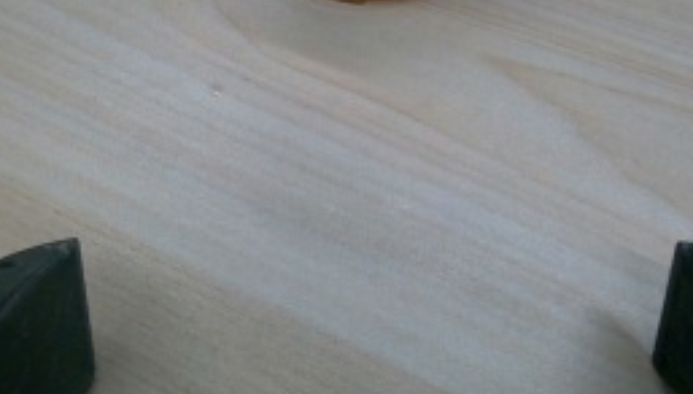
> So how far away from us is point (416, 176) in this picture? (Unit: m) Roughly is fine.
I'd estimate 0.11 m.
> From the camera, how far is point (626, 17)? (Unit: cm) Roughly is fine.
About 14 cm from the camera.
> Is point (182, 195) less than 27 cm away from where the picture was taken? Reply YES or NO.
YES.
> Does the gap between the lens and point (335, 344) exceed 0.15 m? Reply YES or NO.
NO.
